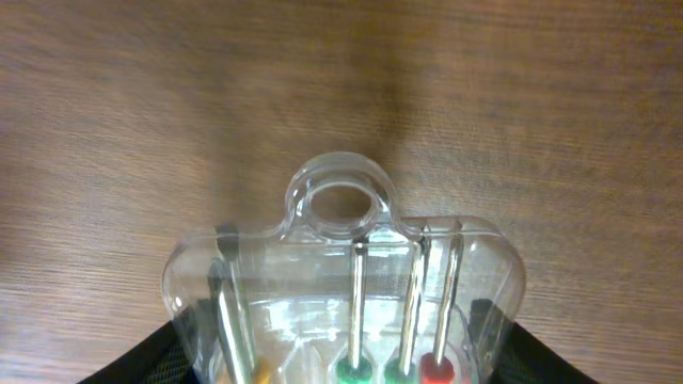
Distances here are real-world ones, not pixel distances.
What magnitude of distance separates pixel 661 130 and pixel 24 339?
300 millimetres

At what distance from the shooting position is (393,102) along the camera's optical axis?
0.128 metres

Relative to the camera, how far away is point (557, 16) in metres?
0.116

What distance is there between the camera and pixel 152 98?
13.0 cm

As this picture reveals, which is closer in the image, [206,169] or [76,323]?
[206,169]

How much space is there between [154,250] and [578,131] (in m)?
0.181

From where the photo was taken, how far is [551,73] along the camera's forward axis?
4.83 inches

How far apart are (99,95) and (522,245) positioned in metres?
0.180

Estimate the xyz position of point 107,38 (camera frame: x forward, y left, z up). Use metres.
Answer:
(0.123, 0.083, 0.054)

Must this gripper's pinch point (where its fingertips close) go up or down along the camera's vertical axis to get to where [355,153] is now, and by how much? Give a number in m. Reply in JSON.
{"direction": "up", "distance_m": 0.049}

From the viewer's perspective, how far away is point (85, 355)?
0.177m

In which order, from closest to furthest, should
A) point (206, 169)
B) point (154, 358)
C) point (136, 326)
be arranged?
point (154, 358) → point (206, 169) → point (136, 326)

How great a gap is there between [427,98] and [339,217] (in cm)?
5.6

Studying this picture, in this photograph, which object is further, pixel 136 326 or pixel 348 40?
pixel 136 326

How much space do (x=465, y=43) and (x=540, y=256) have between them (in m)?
0.095

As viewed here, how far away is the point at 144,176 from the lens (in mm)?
141

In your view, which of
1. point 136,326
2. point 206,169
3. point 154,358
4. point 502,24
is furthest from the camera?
point 136,326

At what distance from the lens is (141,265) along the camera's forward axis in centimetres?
15.6

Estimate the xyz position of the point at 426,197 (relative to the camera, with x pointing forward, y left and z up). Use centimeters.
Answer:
(14.1, -3.6, -0.3)

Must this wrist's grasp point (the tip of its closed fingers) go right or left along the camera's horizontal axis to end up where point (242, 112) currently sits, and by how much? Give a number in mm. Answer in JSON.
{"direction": "left", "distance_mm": 36}

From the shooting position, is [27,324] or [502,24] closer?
[502,24]

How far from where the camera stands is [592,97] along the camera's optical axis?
0.125 meters

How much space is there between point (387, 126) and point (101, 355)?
18.4 cm

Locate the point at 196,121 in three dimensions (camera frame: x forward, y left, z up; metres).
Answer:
(0.132, 0.054, 0.027)

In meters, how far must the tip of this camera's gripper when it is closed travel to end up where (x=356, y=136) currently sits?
0.068

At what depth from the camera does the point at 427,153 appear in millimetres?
134

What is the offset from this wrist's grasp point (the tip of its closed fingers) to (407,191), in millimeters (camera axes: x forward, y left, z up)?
(45, -28, 35)
